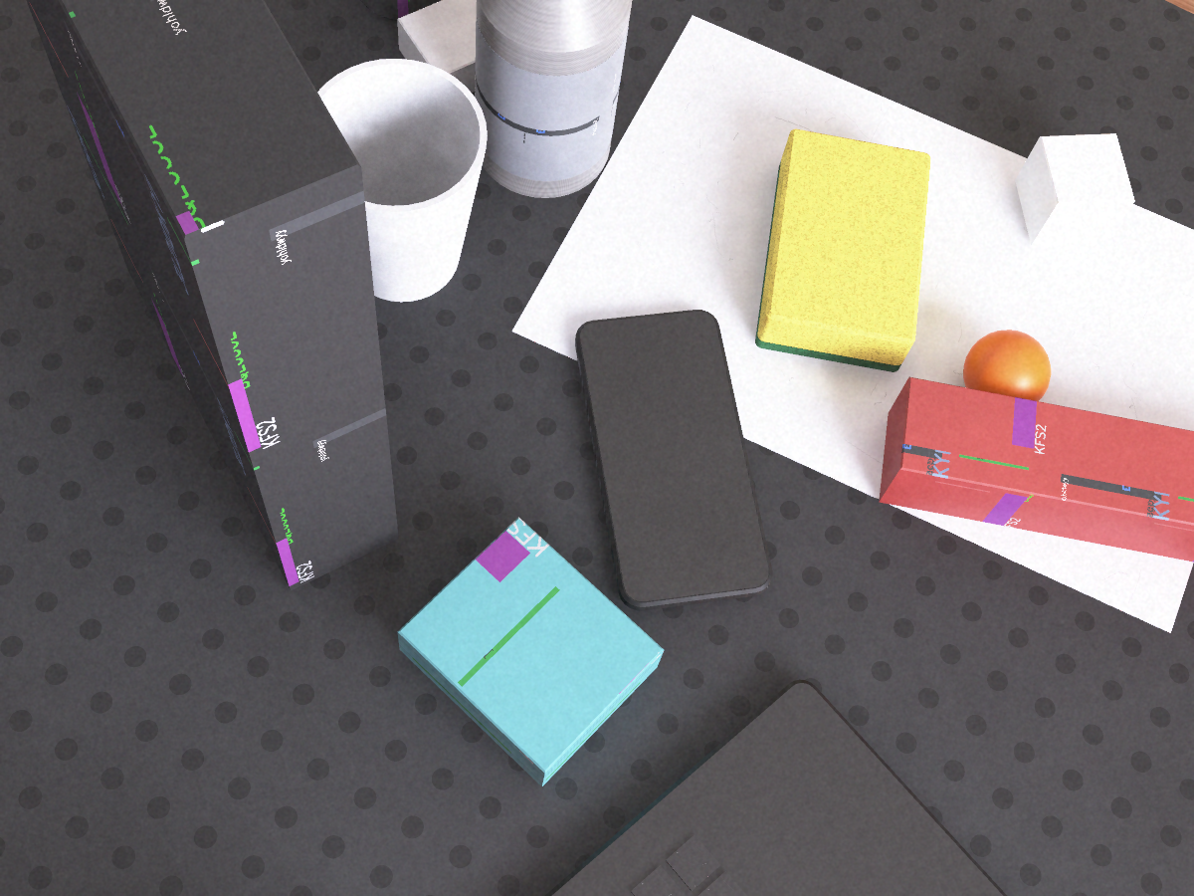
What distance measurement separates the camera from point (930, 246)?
2.571 ft

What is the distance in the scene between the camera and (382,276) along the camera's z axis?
28.36 inches

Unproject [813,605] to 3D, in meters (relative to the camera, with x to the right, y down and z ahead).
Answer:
(0.097, 0.070, 0.701)

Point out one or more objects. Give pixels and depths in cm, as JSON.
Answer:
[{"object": "sponge", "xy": [845, 251], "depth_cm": 74.1}]

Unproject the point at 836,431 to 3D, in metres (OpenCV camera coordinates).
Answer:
(0.112, -0.008, 0.737)

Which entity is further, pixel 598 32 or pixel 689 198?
pixel 689 198

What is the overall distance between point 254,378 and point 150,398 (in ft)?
0.758

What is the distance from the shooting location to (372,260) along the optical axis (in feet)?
2.314

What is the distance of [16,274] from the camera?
737mm

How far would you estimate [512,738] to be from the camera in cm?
63.8

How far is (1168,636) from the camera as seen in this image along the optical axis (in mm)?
709

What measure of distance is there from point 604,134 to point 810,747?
304mm

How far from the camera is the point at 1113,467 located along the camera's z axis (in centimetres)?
69.7

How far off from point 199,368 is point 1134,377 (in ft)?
1.461

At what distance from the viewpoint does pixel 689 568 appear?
695 millimetres

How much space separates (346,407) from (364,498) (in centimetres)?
8.7

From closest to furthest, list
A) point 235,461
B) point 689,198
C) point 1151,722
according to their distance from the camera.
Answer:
point 235,461
point 1151,722
point 689,198

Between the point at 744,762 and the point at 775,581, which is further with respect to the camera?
the point at 775,581
